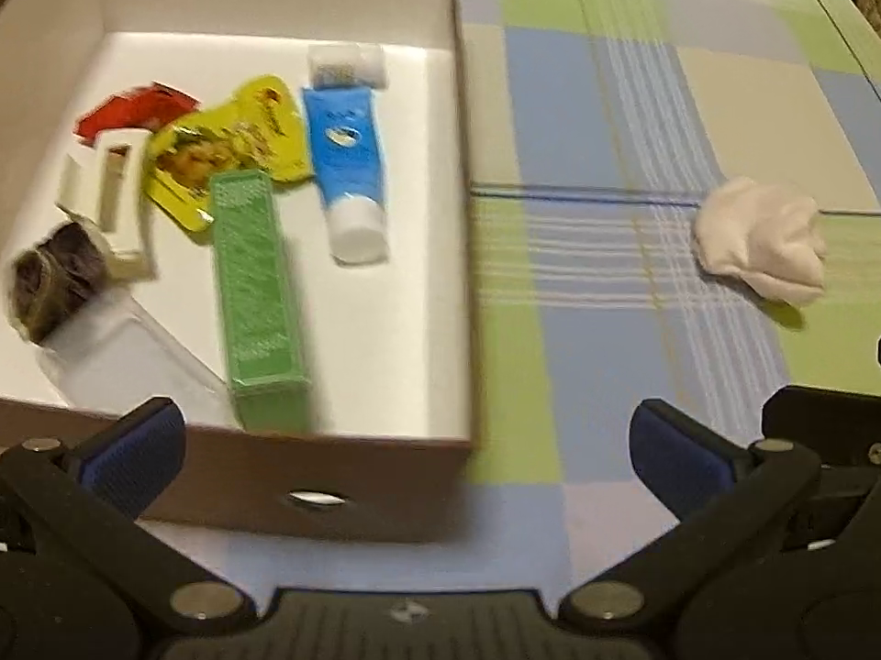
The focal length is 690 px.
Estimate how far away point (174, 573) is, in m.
0.063
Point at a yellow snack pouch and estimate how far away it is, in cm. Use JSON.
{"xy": [260, 127], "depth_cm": 40.4}
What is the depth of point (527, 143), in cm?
43.3
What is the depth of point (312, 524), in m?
0.249
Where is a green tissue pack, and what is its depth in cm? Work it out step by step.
Location: (254, 289)
Opposite edges: (219, 309), (294, 297)
Apparent size = √((294 - 219)² + (309 - 297)²) = 76 px
Actual size ≈ 3.1 cm
Distance = focal length · actual size / apparent size = 690 · 3.1 / 76 = 28.1 cm
